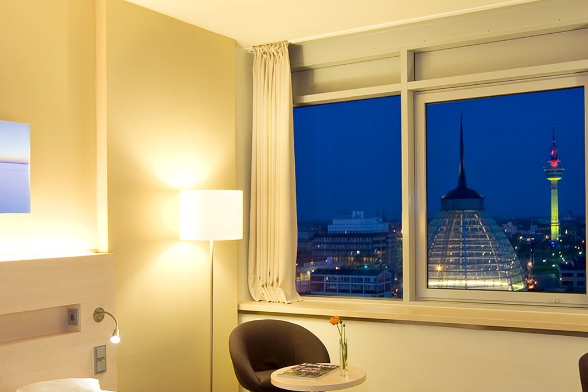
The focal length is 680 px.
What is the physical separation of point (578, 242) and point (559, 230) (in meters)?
0.15

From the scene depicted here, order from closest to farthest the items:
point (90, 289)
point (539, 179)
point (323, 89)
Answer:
1. point (90, 289)
2. point (539, 179)
3. point (323, 89)

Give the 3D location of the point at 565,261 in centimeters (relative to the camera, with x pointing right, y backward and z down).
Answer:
(183, -453, 45)

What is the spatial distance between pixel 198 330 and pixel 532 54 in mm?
3040

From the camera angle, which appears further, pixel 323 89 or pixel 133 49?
pixel 323 89

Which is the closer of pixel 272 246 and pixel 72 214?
pixel 72 214

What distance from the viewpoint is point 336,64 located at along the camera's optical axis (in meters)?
5.53

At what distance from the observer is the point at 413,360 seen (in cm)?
458

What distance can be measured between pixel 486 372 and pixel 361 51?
258 centimetres

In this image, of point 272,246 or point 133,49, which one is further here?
point 272,246

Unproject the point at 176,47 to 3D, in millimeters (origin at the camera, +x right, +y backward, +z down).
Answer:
(-807, -4787, -1020)

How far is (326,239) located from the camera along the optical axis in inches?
220

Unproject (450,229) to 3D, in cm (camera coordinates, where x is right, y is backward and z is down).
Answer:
(116, -502, 25)

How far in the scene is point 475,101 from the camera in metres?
4.97

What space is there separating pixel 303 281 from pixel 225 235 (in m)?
1.27

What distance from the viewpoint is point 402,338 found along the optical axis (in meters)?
4.64

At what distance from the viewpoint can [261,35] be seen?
5295 mm

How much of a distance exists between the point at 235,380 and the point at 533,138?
113 inches

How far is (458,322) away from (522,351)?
1.43 ft

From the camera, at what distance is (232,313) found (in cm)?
526

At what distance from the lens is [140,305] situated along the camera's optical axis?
439 centimetres

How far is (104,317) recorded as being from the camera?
13.2 feet

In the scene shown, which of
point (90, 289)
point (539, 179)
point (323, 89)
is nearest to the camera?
point (90, 289)
